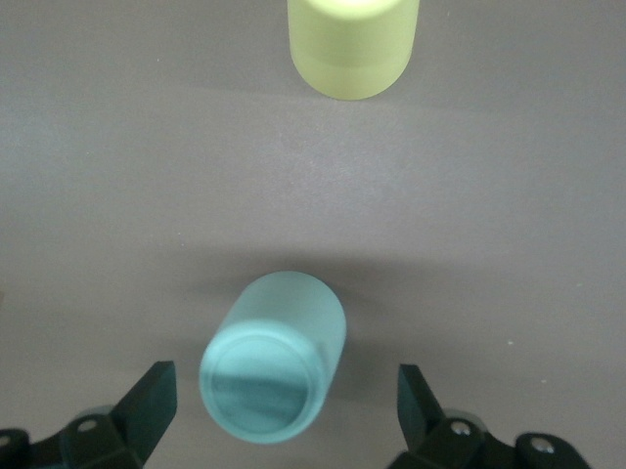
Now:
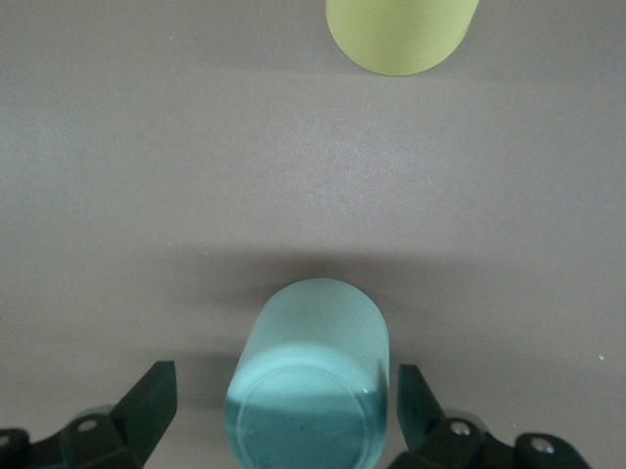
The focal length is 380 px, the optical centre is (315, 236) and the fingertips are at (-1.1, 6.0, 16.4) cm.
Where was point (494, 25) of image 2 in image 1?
[429, 61]
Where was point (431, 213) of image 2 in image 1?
[373, 217]
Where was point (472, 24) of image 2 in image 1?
[411, 60]
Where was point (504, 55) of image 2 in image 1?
[437, 86]
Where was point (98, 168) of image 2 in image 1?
[92, 168]
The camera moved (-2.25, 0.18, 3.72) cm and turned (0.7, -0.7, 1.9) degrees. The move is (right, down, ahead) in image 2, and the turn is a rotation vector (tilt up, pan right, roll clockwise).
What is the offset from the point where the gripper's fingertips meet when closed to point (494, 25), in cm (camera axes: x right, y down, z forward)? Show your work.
In image 1: (429, 61)
Lens distortion: small
Corrected for the turn = (429, 61) rotated by (-0.7, 0.7, -1.9) degrees = (428, 62)
Disparity in x = 428 - 494 = -66 px
Pixels from centre = 428 - 315 = 113 px
Depth = (focal length × move right - pixels from centre × move ahead) / disparity = (380 × (-2.25) - 113 × 3.72) / (-66) = (-855 - 420.36) / (-66) = -1275.36 / (-66) = 19.3 cm
Right of the camera ≈ 9.3 cm
Down from the camera ≈ -10.8 cm
Offset = (right, down, depth) - fingertips = (9.3, -10.8, 19.3) - (-1.1, 6.0, 16.4) = (10.4, -16.8, 2.9) cm
If I closed now, would that point be between the fingertips? no
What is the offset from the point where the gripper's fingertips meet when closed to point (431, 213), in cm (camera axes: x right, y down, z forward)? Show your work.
In image 1: (373, 217)
Lens distortion: small
Corrected for the turn = (373, 217) rotated by (-0.7, 0.7, -1.9) degrees = (377, 220)
Disparity in x = 377 - 431 = -54 px
Pixels from centre = 377 - 315 = 62 px
Depth = (focal length × move right - pixels from centre × move ahead) / disparity = (380 × (-2.25) - 62 × 3.72) / (-54) = (-855 - 230.64) / (-54) = -1085.64 / (-54) = 20.1 cm
Right of the camera = (x - centre x) × depth / focal length = (431 - 315) × 20.1 / 380 = 6.1 cm
Down from the camera = (y - centre y) × depth / focal length = (213 - 236) × 20.1 / 380 = -1.2 cm
Offset = (right, down, depth) - fingertips = (6.1, -1.2, 20.1) - (-1.1, 6.0, 16.4) = (7.2, -7.2, 3.7) cm
If I closed now, would that point be between the fingertips? no
